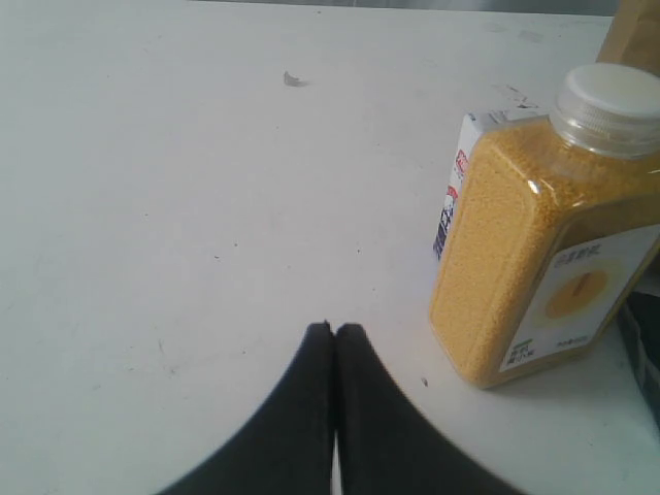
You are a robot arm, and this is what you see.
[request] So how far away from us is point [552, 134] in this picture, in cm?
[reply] About 20.1 cm from the camera.
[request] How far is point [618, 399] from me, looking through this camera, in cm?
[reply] 26.3 cm from the camera.
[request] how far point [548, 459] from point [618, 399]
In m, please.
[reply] Looks like 0.057 m.
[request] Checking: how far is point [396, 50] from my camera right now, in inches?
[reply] Its depth is about 22.6 in.
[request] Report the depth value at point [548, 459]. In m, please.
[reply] 0.237 m.
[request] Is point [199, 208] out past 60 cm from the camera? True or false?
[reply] false
